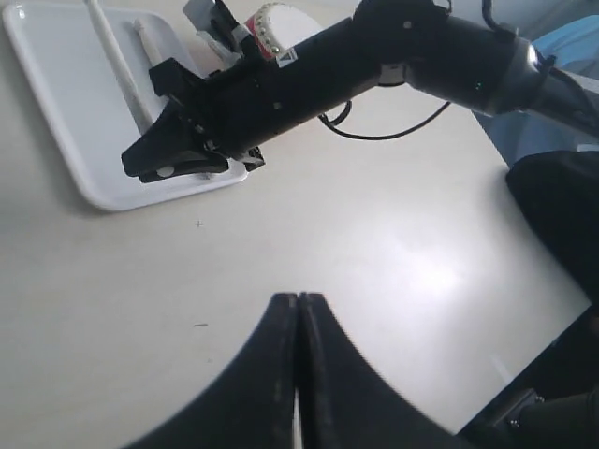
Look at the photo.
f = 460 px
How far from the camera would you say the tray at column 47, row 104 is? 0.450 metres, roughly.
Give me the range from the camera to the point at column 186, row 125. 0.340 metres, roughly.
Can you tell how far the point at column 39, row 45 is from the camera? Depth: 0.483 metres.
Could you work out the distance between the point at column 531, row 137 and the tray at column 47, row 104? That's roughly 1.931 metres.
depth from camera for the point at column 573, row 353 Roughly 0.779 metres from the viewpoint.
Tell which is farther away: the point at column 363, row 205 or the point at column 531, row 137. That would be the point at column 531, row 137.
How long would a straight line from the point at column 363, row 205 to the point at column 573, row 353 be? roughly 0.468 metres
